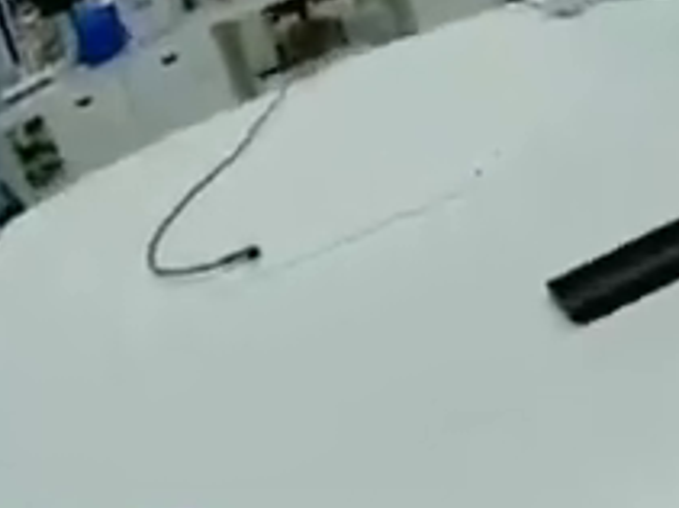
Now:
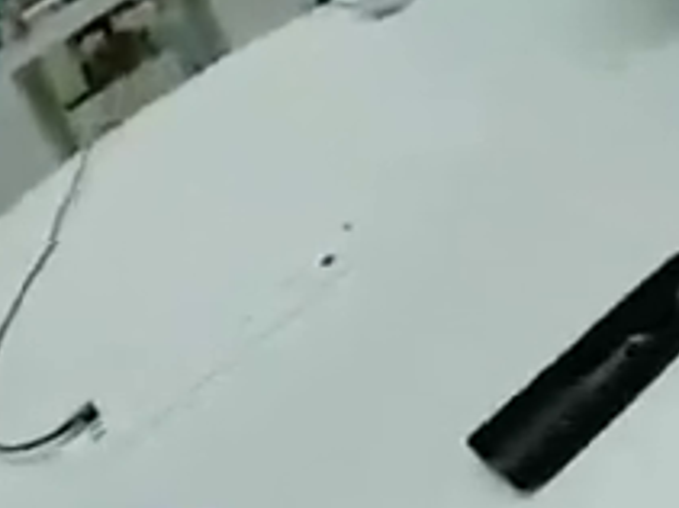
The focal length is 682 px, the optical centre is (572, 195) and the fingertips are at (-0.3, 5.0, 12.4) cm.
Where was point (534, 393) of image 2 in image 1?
[611, 259]
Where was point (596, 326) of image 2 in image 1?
[674, 223]
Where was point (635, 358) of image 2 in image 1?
out of view
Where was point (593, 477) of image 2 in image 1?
[641, 324]
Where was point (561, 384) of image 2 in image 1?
[635, 257]
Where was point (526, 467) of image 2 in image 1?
[588, 307]
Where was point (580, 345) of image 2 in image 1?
[658, 233]
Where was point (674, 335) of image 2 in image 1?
out of view
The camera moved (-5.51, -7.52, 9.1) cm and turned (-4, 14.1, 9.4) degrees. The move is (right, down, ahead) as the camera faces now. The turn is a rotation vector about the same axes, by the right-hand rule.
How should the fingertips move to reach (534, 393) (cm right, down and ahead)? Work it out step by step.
Match in image 1: (611, 259)
Lens distortion: small
Corrected for the turn = (611, 259) rotated by (4, -14.1, -9.4) degrees = (449, 218)
Disparity in y = 218 - 393 = -175 px
Pixels from centre = 218 - 195 = 23 px
Depth = (focal length * move down - pixels from centre * move ahead) / disparity = (682 * (-7.52) - 23 * 9.1) / (-175) = (-5128.64 - 209.3) / (-175) = -5337.94 / (-175) = 30.5 cm
Right of the camera ~ -1.7 cm
Down from the camera ~ 9.1 cm
From the fingertips = (right, down, depth) - fingertips = (-1.7, 9.1, 30.5) - (-0.3, 5.0, 12.4) = (-1.4, 4.1, 18.1) cm
If I closed now, would that point be between the fingertips? no
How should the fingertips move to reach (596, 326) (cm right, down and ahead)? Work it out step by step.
Match in image 1: (674, 223)
Lens distortion: small
Corrected for the turn = (674, 223) rotated by (4, -14.1, -9.4) degrees = (505, 172)
Disparity in y = 172 - 326 = -154 px
Pixels from centre = 172 - 195 = -23 px
Depth = (focal length * move down - pixels from centre * move ahead) / disparity = (682 * (-7.52) - (-23) * 9.1) / (-154) = (-5128.64 - (-209.3)) / (-154) = -4919.34 / (-154) = 31.9 cm
Right of the camera = (x - centre x) * depth / focal length = (596 - 572) * 31.9 / 682 = 1.1 cm
Down from the camera = (y - centre y) * depth / focal length = (326 - 195) * 31.9 / 682 = 6.1 cm
From the fingertips = (right, down, depth) - fingertips = (1.1, 6.1, 31.9) - (-0.3, 5.0, 12.4) = (1.4, 1.1, 19.5) cm
If I closed now, would that point be between the fingertips? no
